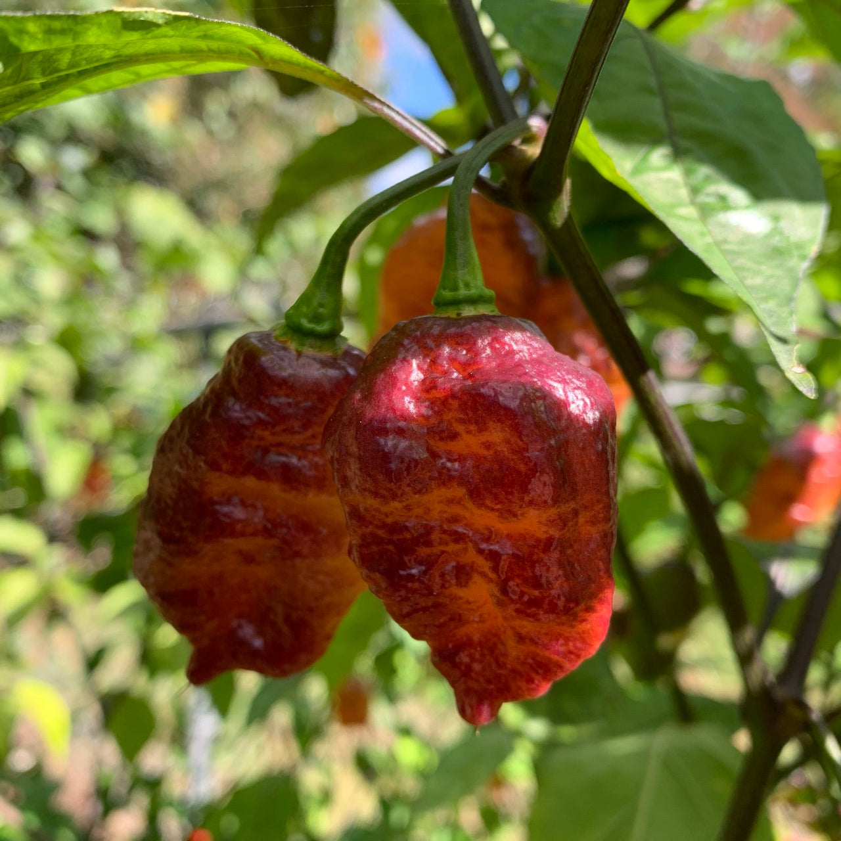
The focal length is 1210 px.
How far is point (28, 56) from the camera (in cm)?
13.7
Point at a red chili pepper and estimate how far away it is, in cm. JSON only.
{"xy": [483, 500], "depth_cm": 13.5}
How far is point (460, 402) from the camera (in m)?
0.137
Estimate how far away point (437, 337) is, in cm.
14.2
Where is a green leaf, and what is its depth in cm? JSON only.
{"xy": [332, 165], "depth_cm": 22.0}
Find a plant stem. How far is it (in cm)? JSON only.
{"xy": [663, 436], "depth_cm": 17.3}
